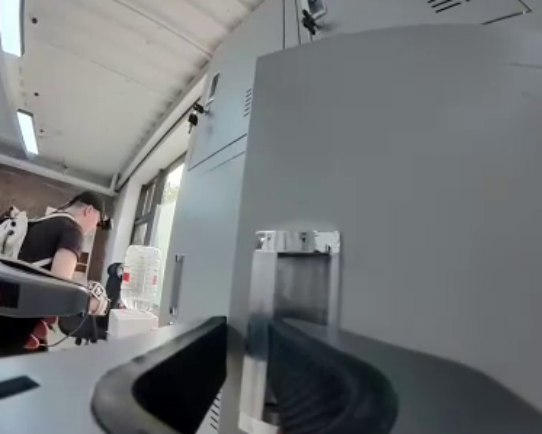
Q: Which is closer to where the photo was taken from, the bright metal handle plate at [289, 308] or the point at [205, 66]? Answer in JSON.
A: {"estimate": "bright metal handle plate at [289, 308]"}
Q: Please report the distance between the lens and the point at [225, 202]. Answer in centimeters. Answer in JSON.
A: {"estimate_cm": 29.9}
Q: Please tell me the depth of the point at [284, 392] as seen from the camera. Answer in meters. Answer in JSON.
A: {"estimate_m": 0.089}
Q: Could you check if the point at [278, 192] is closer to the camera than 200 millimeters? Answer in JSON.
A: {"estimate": true}
